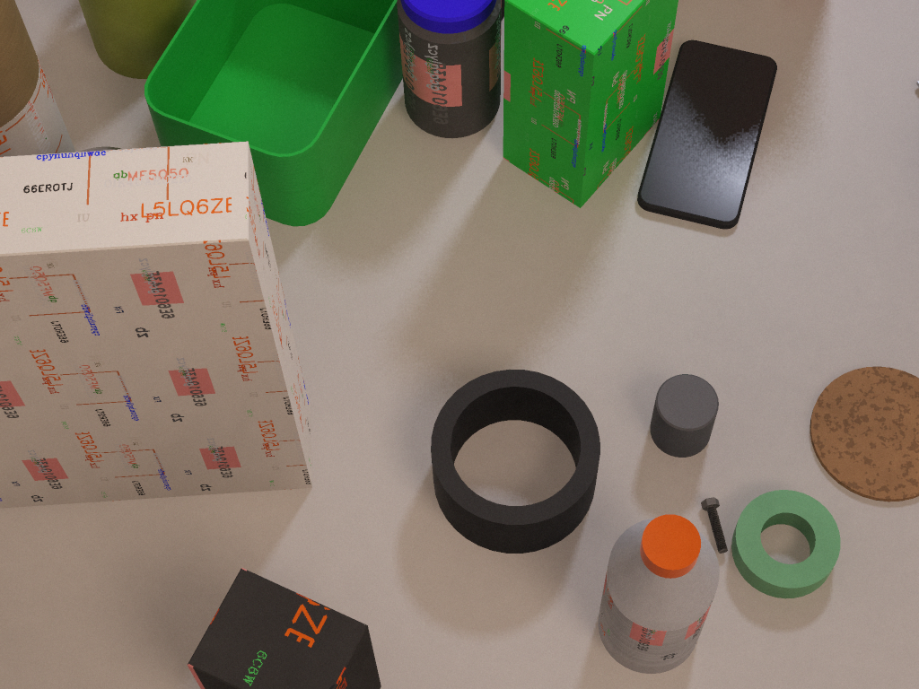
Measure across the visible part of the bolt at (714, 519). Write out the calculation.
Physical size ≈ 3.3 cm
Endpoints: (708, 498), (725, 550)
Size in pixels = √((725 − 708)² + (550 − 498)²) = 55 px
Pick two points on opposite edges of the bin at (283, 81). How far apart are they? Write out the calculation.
Physical size ≈ 14.3 cm
Endpoints: (181, 25), (372, 131)
Size in pixels = √((372 − 181)² + (131 − 25)²) = 218 px
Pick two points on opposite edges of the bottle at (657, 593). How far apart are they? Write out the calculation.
Physical size ≈ 5.6 cm
Endpoints: (605, 583), (710, 604)
Size in pixels = √((710 − 605)² + (604 − 583)²) = 107 px
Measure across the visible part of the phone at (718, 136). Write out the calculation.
Physical size ≈ 6.8 cm
Endpoints: (659, 121), (757, 146)
Size in pixels = √((757 − 659)² + (146 − 121)²) = 101 px
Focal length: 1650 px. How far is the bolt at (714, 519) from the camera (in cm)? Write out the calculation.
Distance = focal length × physical size / size in pixels = 1650 × 3.3 / 55 = 99.0 cm
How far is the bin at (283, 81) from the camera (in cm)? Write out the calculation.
Distance = focal length × physical size / size in pixels = 1650 × 14.3 / 218 = 108.2 cm
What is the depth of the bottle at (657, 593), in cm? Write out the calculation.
Distance = focal length × physical size / size in pixels = 1650 × 5.6 / 107 = 86.4 cm
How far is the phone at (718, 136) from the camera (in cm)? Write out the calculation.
Distance = focal length × physical size / size in pixels = 1650 × 6.8 / 101 = 111.1 cm
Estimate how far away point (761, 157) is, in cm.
111.0
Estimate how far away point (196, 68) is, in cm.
110.9
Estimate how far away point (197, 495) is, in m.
1.006
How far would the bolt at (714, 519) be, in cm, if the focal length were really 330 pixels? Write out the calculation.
Distance = focal length × physical size / size in pixels = 330 × 3.3 / 55 = 19.8 cm
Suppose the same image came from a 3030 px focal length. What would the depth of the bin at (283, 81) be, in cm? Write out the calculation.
Distance = focal length × physical size / size in pixels = 3030 × 14.3 / 218 = 198.8 cm
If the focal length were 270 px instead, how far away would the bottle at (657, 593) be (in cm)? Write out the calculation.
Distance = focal length × physical size / size in pixels = 270 × 5.6 / 107 = 14.1 cm
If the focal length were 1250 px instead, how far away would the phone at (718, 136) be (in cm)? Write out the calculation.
Distance = focal length × physical size / size in pixels = 1250 × 6.8 / 101 = 84.2 cm
